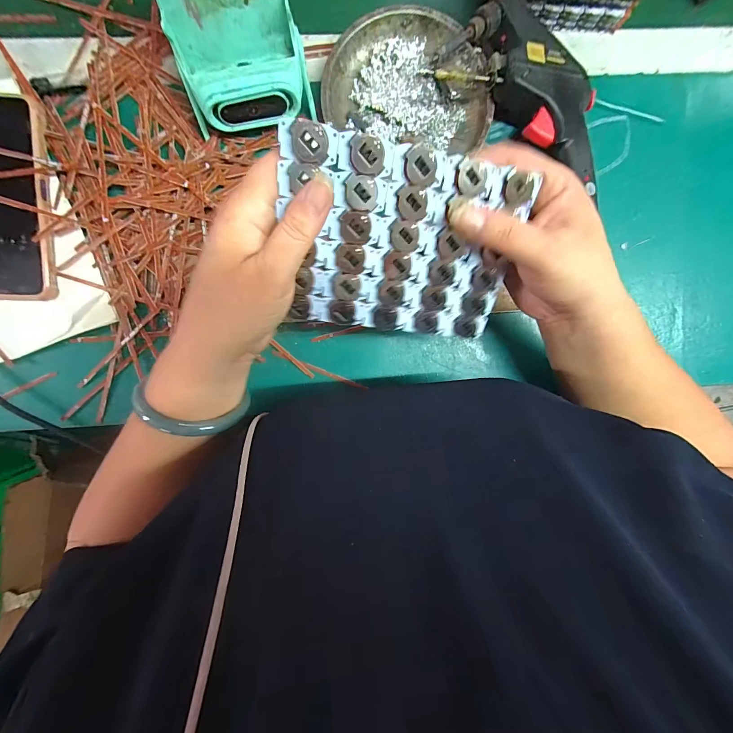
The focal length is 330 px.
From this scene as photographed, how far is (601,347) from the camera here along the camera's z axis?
0.227 m

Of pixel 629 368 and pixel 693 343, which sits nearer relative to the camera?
pixel 629 368

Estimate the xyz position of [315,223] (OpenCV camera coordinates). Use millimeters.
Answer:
(-27, -75, 175)

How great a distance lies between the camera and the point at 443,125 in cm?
30.3

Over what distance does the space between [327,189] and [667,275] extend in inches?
13.91

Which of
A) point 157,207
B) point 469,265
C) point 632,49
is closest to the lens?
point 469,265

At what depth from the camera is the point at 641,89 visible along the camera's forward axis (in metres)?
0.312

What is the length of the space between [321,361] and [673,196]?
36.8 centimetres

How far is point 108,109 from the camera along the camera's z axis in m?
0.283

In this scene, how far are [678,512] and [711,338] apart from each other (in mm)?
293

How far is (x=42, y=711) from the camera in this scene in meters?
0.118

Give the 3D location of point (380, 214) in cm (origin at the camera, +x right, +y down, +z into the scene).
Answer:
(0.8, -8.8, 19.3)

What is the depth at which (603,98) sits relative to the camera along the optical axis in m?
0.311

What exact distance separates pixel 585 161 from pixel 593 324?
166 millimetres

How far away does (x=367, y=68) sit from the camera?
0.962 ft

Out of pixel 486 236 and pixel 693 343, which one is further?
pixel 693 343

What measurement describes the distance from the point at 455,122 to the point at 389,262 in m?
0.197

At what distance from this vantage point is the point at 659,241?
0.320 metres

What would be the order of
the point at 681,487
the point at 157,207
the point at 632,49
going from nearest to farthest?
the point at 681,487 < the point at 157,207 < the point at 632,49

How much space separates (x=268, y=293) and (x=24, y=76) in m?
0.322

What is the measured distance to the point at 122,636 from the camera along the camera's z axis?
0.433 feet

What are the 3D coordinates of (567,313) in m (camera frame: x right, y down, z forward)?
(0.134, -0.035, 0.221)
